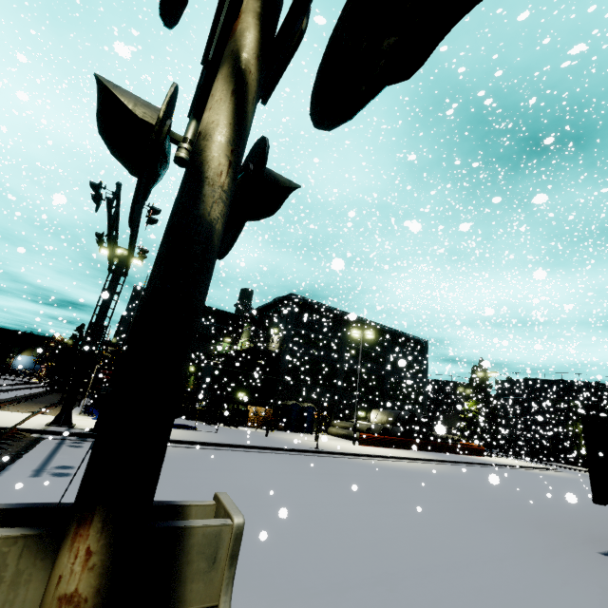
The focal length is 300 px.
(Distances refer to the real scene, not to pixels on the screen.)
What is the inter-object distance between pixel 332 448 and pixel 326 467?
20.3 ft

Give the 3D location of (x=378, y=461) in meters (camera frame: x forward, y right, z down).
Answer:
(20.08, 4.93, 10.38)

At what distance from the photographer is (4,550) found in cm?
67

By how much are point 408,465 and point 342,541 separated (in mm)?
16185

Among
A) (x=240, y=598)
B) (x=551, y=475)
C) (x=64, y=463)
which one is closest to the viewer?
(x=240, y=598)

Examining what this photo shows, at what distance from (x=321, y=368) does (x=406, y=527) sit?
93.1 feet

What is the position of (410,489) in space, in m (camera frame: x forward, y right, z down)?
(12.81, 4.50, 7.83)

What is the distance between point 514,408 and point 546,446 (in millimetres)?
6834

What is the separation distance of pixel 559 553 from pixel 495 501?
5.85 metres

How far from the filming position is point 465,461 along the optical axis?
84.7ft

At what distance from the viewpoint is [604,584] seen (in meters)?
6.37

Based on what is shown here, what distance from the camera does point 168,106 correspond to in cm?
140

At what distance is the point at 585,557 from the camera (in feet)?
25.8

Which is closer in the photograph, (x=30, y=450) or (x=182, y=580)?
(x=182, y=580)

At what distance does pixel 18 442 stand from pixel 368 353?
35439mm

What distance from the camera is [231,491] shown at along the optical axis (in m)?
8.88

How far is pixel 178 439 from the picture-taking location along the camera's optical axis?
1484 centimetres

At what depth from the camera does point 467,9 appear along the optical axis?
1.04 meters

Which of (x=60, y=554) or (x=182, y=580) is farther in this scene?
(x=182, y=580)

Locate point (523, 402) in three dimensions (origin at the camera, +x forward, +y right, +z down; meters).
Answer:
(49.84, 36.06, 16.12)

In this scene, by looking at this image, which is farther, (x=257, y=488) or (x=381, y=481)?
(x=381, y=481)

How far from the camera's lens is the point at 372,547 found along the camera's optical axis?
21.2 ft

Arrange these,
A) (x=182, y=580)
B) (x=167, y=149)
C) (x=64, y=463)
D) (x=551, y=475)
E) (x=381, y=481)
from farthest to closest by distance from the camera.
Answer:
1. (x=551, y=475)
2. (x=381, y=481)
3. (x=64, y=463)
4. (x=167, y=149)
5. (x=182, y=580)
